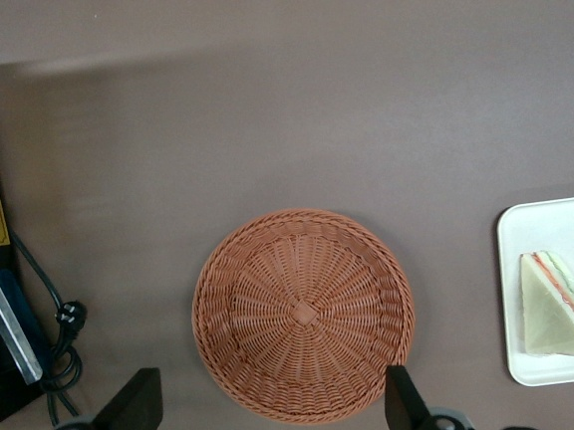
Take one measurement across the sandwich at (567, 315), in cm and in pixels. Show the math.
Physical size ≈ 12.0 cm
Endpoints: (565, 264), (569, 354)
Size in the image = √((569 - 565)² + (354 - 264)²) = 90 px
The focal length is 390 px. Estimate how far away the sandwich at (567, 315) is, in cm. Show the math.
Depth = focal length × physical size / size in the image = 390 × 12.0 / 90 = 52.0 cm
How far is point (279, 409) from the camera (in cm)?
52.7
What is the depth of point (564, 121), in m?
0.522
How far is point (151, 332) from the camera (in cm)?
57.2
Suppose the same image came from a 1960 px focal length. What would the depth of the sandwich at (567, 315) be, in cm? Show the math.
Depth = focal length × physical size / size in the image = 1960 × 12.0 / 90 = 261.3 cm
